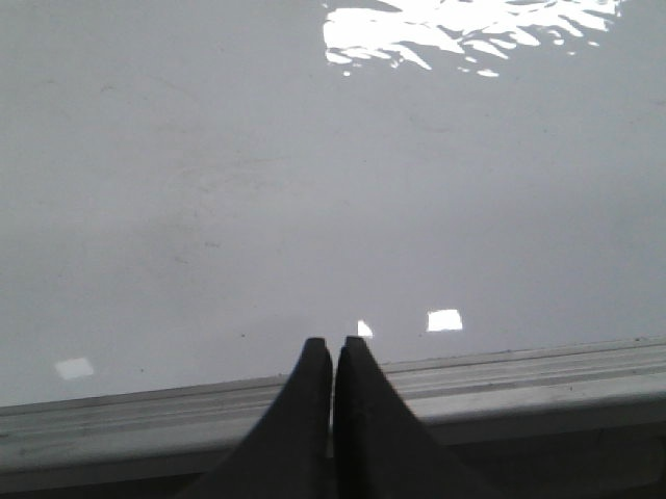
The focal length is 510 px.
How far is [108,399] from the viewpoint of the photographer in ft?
0.477

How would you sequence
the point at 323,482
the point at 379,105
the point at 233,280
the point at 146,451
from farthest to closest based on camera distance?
the point at 379,105, the point at 233,280, the point at 146,451, the point at 323,482

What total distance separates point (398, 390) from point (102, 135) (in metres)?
0.128

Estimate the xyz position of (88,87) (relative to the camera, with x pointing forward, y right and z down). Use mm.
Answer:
(179, -84, -49)

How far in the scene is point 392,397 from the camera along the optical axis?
0.285 feet

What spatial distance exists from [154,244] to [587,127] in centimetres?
16.4

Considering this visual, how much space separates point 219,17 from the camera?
195 mm

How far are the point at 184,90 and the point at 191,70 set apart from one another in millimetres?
10

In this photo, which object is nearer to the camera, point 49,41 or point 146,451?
point 146,451

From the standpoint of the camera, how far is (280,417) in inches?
3.12

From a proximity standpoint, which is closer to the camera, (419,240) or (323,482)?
(323,482)

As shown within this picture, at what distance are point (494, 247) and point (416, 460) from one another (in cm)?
12.4

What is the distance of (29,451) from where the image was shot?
0.132 meters

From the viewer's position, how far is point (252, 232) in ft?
0.568

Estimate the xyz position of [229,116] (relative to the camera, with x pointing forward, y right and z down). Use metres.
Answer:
(0.183, -0.037, -0.040)

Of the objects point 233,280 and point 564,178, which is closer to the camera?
point 233,280

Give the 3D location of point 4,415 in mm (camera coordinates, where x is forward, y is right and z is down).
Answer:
(140, -89, 51)

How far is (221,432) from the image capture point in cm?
13.7

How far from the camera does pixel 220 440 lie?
5.36 inches

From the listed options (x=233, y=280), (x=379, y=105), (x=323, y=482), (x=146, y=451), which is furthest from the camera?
(x=379, y=105)

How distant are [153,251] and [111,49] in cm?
7.8

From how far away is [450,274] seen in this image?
17.7cm
